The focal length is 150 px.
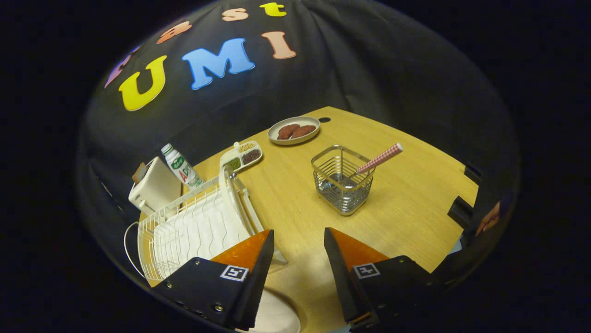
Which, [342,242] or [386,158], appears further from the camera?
[386,158]

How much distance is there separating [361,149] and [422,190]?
200 millimetres

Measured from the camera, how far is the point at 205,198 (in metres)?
0.35

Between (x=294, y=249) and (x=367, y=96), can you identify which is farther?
(x=367, y=96)

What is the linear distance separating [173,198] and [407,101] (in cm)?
110.4

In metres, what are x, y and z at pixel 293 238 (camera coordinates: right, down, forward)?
(-0.011, 0.127, 0.233)

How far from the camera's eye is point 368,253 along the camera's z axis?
0.284ft

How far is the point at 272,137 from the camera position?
1.725 feet

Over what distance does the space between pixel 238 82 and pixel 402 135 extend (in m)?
0.78

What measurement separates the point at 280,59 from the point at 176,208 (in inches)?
37.41

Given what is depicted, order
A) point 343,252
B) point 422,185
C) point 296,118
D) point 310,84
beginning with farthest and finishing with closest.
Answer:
1. point 310,84
2. point 296,118
3. point 422,185
4. point 343,252

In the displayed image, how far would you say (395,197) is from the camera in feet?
0.79

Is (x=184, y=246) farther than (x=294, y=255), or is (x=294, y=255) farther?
(x=184, y=246)

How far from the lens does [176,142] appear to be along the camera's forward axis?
54.5 cm

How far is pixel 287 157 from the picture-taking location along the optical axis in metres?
0.42

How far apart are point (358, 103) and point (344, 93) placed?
5.37 inches

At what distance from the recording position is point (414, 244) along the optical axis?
0.16 meters

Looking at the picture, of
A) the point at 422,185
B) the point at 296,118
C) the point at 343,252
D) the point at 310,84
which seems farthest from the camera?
the point at 310,84

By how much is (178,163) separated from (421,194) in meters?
0.58

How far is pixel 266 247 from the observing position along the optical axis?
0.11 m

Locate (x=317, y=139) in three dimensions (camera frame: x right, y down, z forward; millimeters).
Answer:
(56, -118, 459)

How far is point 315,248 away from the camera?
0.696 feet

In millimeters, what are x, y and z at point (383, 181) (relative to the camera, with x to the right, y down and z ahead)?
(171, 22, 276)
